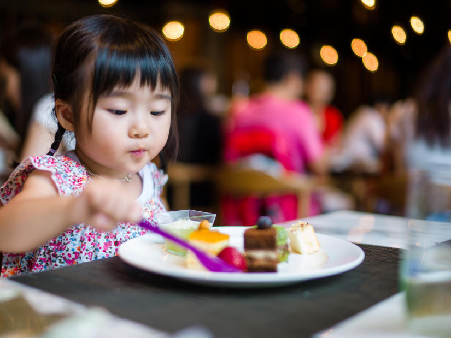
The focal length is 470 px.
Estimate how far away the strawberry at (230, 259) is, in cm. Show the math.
Edge pixels: (220, 251), (246, 269)
Physical size ≈ 5.9 cm
Size in the image = sqrt((246 - 220)^2 + (269 - 251)^2) = 32 px
Distance = focal length * physical size / size in the image = 470 * 5.9 / 32 = 86.7 cm
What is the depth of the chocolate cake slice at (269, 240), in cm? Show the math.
Edge pixels: (266, 216), (266, 272)
Physical size ≈ 10.1 cm
Size in the image = 272 - 216 = 56 px
Distance = focal length * physical size / size in the image = 470 * 10.1 / 56 = 84.8 cm
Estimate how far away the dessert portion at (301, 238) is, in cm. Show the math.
Edge pixels: (303, 221), (303, 255)
Physical size ≈ 7.2 cm
Size in the image = 255 - 221 = 34 px
Distance = focal length * physical size / size in the image = 470 * 7.2 / 34 = 99.5 cm
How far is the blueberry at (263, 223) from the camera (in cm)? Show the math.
Edge pixels: (256, 222), (272, 222)
Physical size ≈ 3.1 cm
Size in the image = 272 - 256 = 16 px
Distance = focal length * physical size / size in the image = 470 * 3.1 / 16 = 91.1 cm
